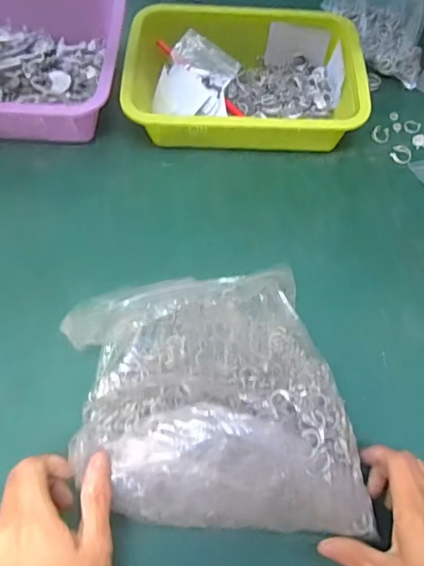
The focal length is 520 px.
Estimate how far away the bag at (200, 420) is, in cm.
40.9
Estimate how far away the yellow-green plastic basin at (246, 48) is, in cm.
62.6
